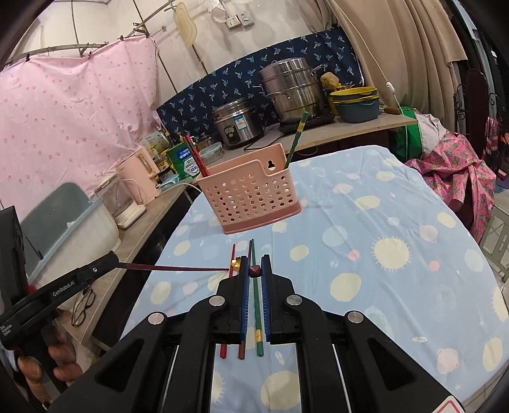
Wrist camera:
<question>With y growing downward, would a filter keeping objects whose y is greater than the y of the dark red chopstick at (223, 350) keep the green chopstick at (290, 154)?</question>
<answer>No.</answer>
<question>If a photographer sorted just the dark red chopstick at (223, 350) and the green chopstick at (290, 154) into near and far layers, would the dark red chopstick at (223, 350) go in the background or the foreground?</question>
<answer>The foreground.</answer>
<question>If the green chopstick at (290, 154) gets picked up only if it is not farther from the camera than the dark red chopstick at (223, 350), does the green chopstick at (290, 154) get picked up?</question>
<answer>No.</answer>
